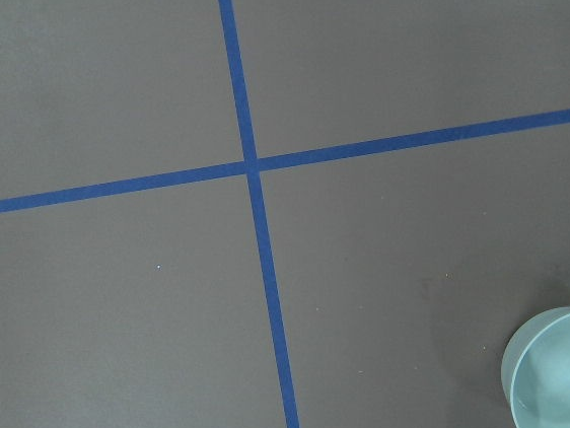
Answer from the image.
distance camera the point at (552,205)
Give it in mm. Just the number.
360
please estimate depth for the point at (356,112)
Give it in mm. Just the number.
363
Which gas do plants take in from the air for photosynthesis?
Carbon dioxide
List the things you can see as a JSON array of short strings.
["grey surface", "crossing blue lines", "pale blue-green cup or bowl"]
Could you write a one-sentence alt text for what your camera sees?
A grey surface marked with two crossing blue lines, with part of a pale blue-green round container at the lower right.
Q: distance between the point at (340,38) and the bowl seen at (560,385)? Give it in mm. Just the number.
316
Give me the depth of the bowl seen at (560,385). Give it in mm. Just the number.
363
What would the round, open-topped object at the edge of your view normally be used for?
It looks like a cup or bowl, which is normally used for holding food or drink.
